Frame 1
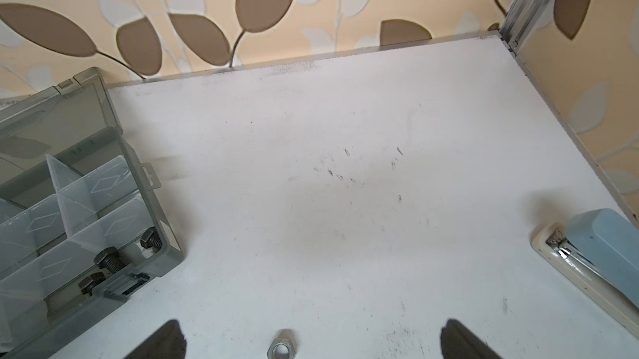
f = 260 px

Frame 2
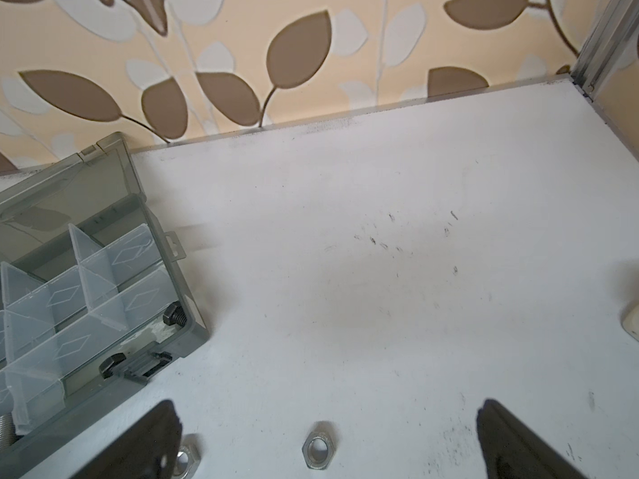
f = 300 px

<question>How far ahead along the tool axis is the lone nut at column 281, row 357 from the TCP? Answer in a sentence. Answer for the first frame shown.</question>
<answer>Only counting the approach direction, the lone nut at column 281, row 357 is forward of the fingertip plane by 9.6 centimeters.</answer>
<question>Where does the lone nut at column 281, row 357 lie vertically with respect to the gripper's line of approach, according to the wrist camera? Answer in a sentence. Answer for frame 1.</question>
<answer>In the wrist view, the vertical jog that puts the tool tip in line with the lone nut at column 281, row 357 is 16.4 centimeters down.</answer>
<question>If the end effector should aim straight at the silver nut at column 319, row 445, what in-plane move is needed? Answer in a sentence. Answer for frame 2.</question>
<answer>The end effector points straight at the silver nut at column 319, row 445 after shifting 0.5 centimeters to the left and 16.7 centimeters down.</answer>
